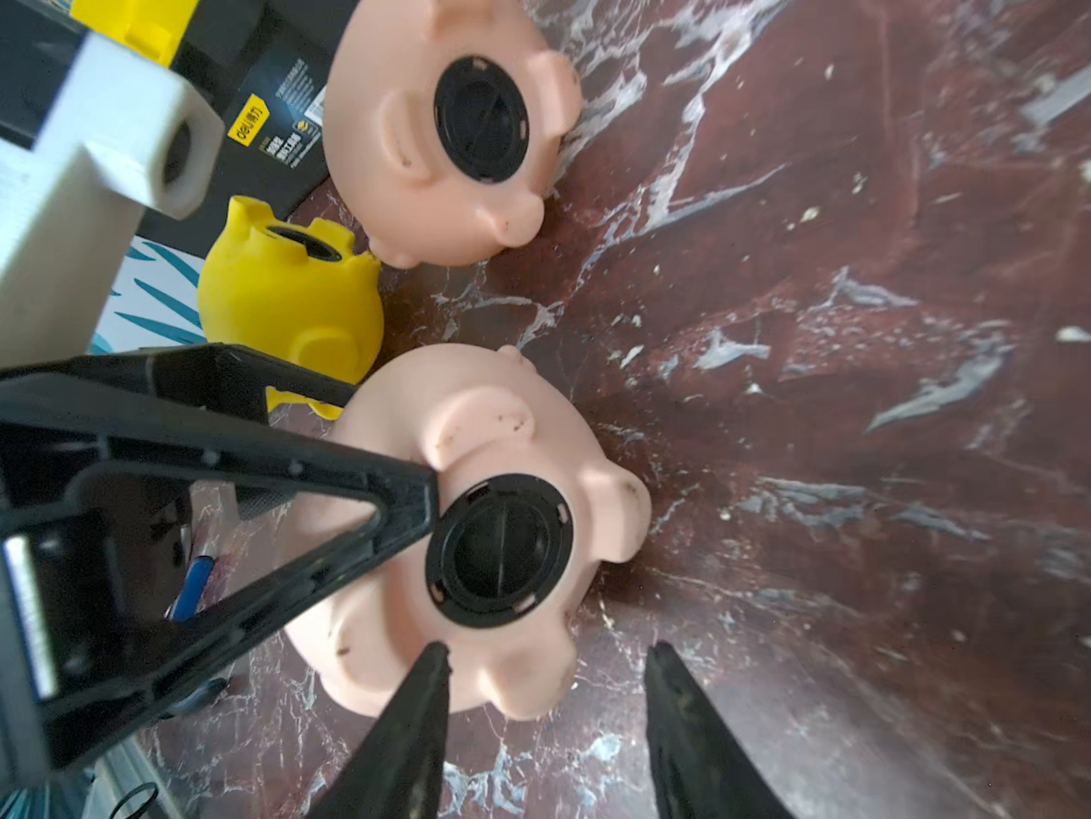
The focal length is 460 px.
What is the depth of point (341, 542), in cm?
10.6
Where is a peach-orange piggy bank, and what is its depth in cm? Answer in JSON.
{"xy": [452, 134], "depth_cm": 18.2}
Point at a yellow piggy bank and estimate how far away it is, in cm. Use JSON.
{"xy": [296, 306], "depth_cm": 25.6}
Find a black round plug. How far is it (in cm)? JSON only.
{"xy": [498, 551], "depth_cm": 13.0}
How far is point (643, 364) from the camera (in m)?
0.190
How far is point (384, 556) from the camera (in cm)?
10.9
